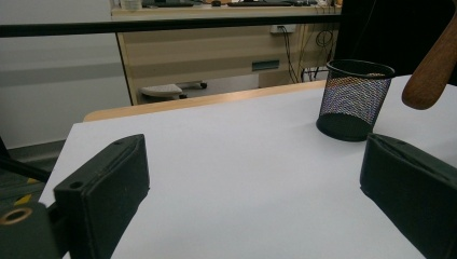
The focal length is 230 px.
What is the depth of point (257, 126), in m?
0.377
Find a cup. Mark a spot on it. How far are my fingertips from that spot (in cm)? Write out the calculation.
Where the fingertips would meet: pixel (248, 145), depth ≈ 11.4 cm
Cup: pixel (359, 78), depth ≈ 29.4 cm
Forward = object depth - fingertip depth = 29.4 - 11.4 = 18.0 cm
Right of the fingertips ≈ 15.5 cm
Down from the fingertips ≈ -7.2 cm
Total distance = √(forward² + right² + down²) = √(18.0² + 15.5² + (-7.2)²) = 24.8 cm
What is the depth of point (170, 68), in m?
1.412
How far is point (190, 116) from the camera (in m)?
0.411
